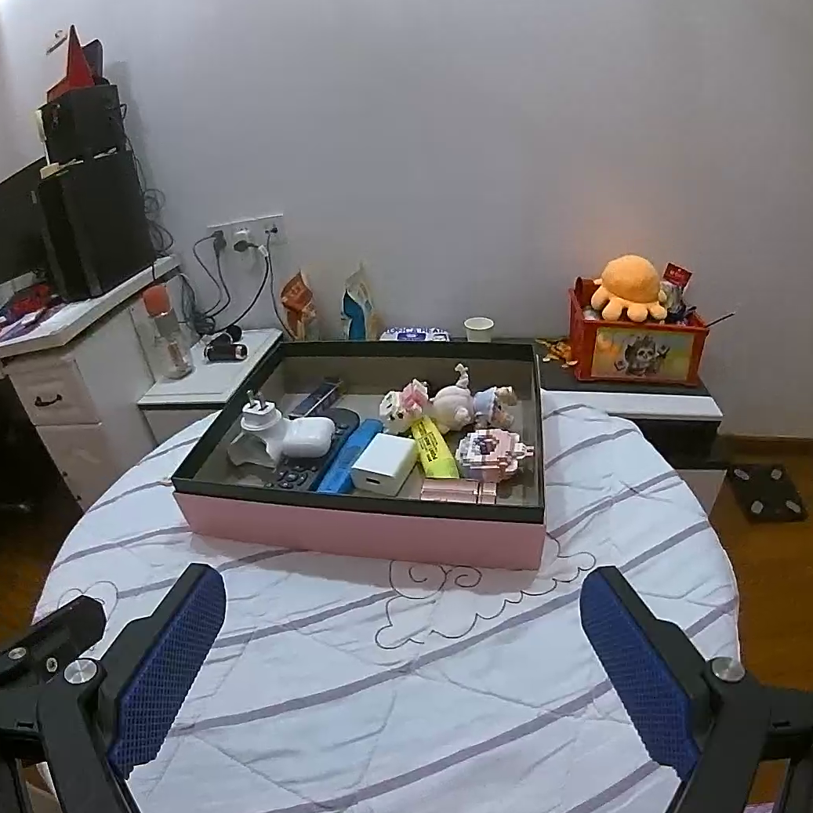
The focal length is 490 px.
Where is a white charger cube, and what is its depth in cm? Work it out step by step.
Position in the image: (383, 461)
Opposite edges: (363, 451), (407, 476)
Span in the image = √((407 − 363)² + (476 − 451)²) = 51 px
Physical span ≈ 4.3 cm
Distance from the camera = focal length × physical span / span in the image = 490 × 4.3 / 51 = 41.3 cm
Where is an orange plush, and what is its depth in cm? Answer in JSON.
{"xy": [633, 284], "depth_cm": 96.7}
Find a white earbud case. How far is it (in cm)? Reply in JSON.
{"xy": [305, 437], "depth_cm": 40.5}
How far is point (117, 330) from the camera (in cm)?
106.8
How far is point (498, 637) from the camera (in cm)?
27.9
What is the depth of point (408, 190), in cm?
111.0
